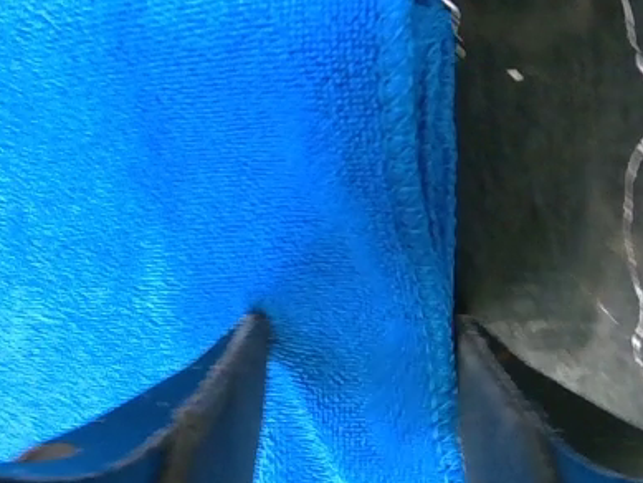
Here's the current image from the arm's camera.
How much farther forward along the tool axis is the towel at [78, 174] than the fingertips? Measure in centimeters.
2.0 centimeters

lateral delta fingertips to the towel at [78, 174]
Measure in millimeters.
Left 60 millimeters

